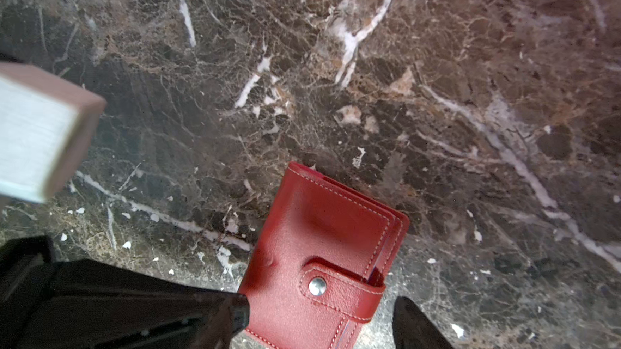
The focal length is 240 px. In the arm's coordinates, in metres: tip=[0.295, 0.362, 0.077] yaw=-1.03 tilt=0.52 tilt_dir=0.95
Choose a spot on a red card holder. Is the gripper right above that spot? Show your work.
Red card holder: pixel (333, 235)
Going straight down, the gripper lands at: (327, 269)
Gap right in the picture ≈ 0.004 m
Gap up in the picture ≈ 0.018 m
Picture right, in the arm's axes = (cos(yaw), sin(yaw)) = (cos(-1.03), sin(-1.03)) = (0.515, -0.857)
Picture up, in the arm's axes = (-sin(yaw), cos(yaw)) = (0.857, 0.515)
Move = gap right × picture right + gap up × picture up = 0.004 × (0.515, -0.857) + 0.018 × (0.857, 0.515) = (0.017, 0.006) m
Target = tip + move = (0.295, 0.362) + (0.017, 0.006) = (0.312, 0.368) m
Length of the move = √(0.017² + 0.006²) = 0.018 m
Lined up (within 0.02 m)? 0.018 < 0.02, so yes
